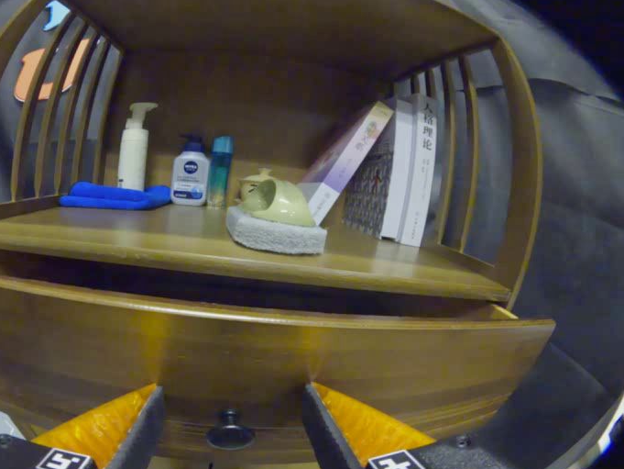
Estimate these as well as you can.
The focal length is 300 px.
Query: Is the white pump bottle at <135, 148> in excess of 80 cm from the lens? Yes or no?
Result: No.
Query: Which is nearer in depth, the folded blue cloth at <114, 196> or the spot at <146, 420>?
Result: The spot at <146, 420>.
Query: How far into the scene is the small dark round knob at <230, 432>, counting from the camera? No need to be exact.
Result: About 11 cm.
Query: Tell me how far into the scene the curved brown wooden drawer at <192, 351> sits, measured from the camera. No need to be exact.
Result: About 11 cm.
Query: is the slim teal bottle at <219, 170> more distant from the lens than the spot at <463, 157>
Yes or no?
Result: Yes.
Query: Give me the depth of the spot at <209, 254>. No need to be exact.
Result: About 18 cm.
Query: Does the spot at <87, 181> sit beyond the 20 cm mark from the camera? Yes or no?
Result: Yes.
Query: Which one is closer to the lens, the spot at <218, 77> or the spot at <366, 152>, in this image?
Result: The spot at <366, 152>.
